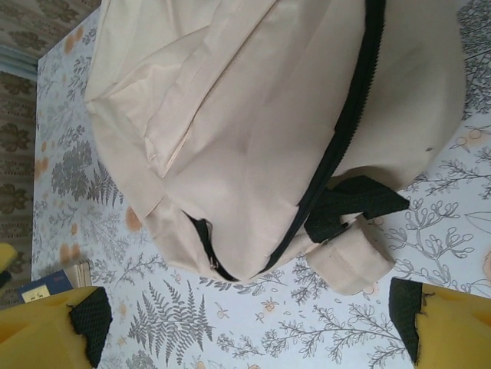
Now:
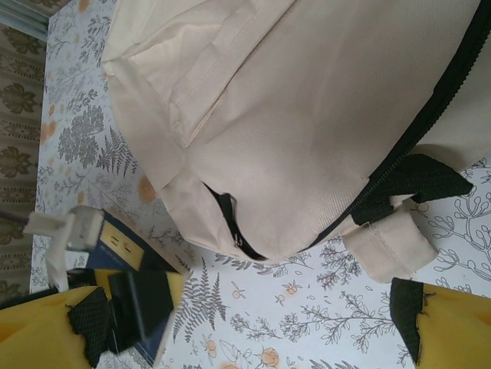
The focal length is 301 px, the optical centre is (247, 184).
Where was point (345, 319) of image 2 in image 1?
[319, 332]
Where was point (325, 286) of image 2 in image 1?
[299, 301]
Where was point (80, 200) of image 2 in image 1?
[73, 231]
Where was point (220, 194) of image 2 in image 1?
[197, 220]
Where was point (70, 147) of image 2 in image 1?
[63, 182]
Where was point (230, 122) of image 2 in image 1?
[198, 154]
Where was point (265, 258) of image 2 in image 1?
[236, 279]
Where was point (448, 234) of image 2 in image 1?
[402, 244]
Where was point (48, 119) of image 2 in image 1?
[41, 155]
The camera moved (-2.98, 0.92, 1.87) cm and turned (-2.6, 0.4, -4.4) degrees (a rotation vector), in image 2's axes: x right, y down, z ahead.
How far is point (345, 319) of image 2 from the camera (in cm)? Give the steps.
In image 1: (319, 332)
Lens distortion: small
Without the rotation = (319, 332) rotated by (2.6, -0.4, 4.4) degrees = (305, 320)
Disparity in x = 305 - 345 = -40 px
Pixels from centre = 305 - 247 = 58 px
Depth = (focal length * move right - pixels from centre * move ahead) / disparity = (301 * (-2.98) - 58 * 1.87) / (-40) = (-896.98 - 108.46) / (-40) = -1005.44 / (-40) = 25.1 cm
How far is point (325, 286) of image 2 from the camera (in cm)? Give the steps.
In image 1: (299, 301)
Lens distortion: small
Without the rotation = (299, 301) rotated by (2.6, -0.4, 4.4) degrees = (288, 289)
Disparity in x = 288 - 325 = -37 px
Pixels from centre = 288 - 247 = 41 px
Depth = (focal length * move right - pixels from centre * move ahead) / disparity = (301 * (-2.98) - 41 * 1.87) / (-37) = (-896.98 - 76.67) / (-37) = -973.65 / (-37) = 26.3 cm
